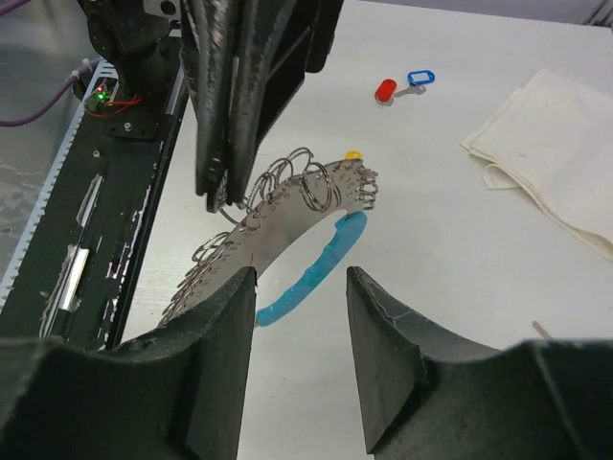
camera depth of point (412, 423) (centimetres) = 6.4
camera depth of point (153, 106) (centimetres) = 50.5
camera depth of point (104, 312) (centimetres) = 39.3
camera depth of point (440, 47) (centimetres) = 61.2
camera depth of point (599, 35) (centimetres) = 65.0
camera depth of point (167, 45) (centimetres) = 54.9
depth reading for point (286, 253) (centimetres) = 43.7
